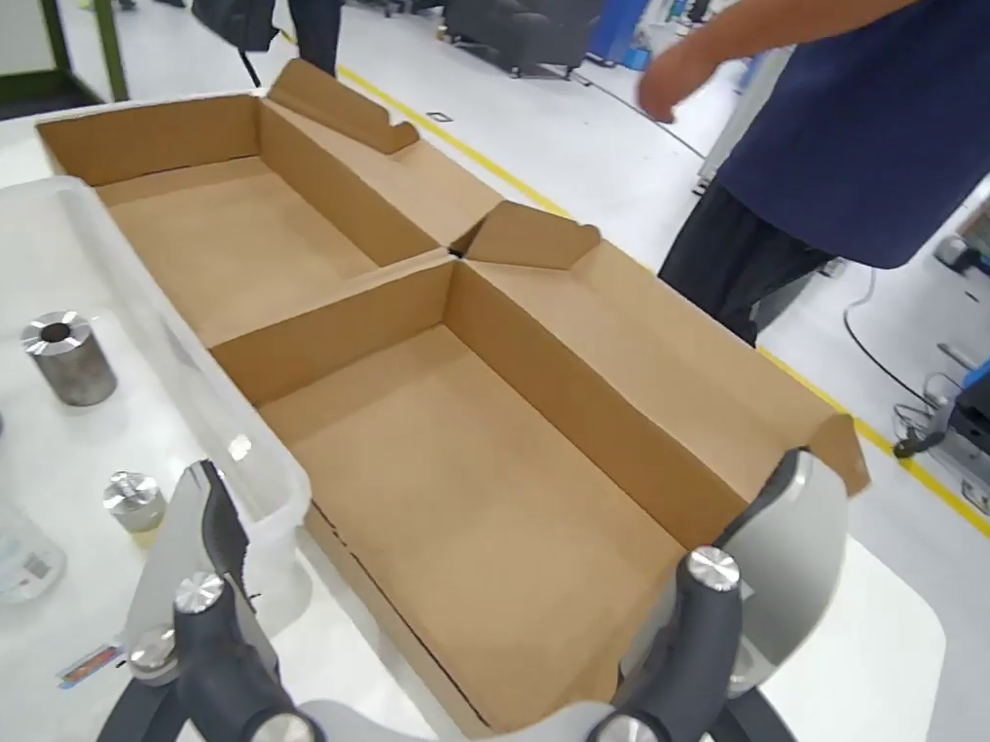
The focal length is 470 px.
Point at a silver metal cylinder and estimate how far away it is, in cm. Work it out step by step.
Location: (61, 344)
Opposite edges: (45, 315), (91, 405)
Size in the image = sqrt((91 - 45)^2 + (405 - 315)^2) = 101 px
Real size ≈ 6.2 cm
Depth = focal length * real size / size in the image = 470 * 6.2 / 101 = 28.9 cm
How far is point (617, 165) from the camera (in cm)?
264.1
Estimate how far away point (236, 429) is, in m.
0.23
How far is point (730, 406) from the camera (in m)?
0.47
